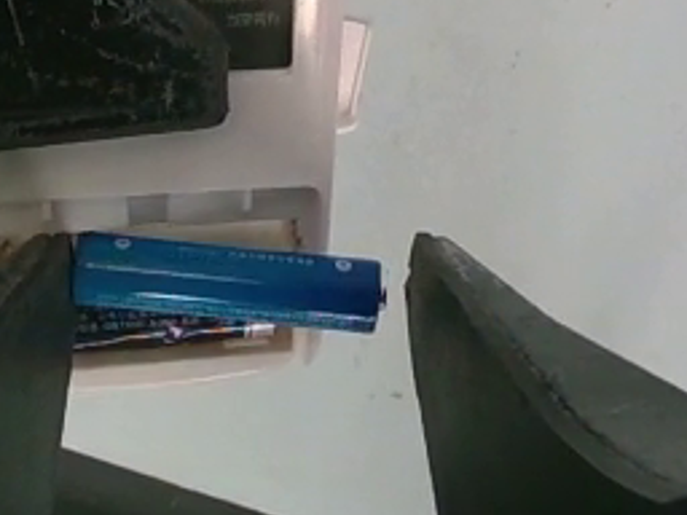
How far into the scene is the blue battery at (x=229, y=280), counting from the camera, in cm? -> Estimated at 14.7 cm.
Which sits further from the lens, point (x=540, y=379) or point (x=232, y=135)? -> Point (x=232, y=135) is further away.
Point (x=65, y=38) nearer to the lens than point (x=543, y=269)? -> Yep
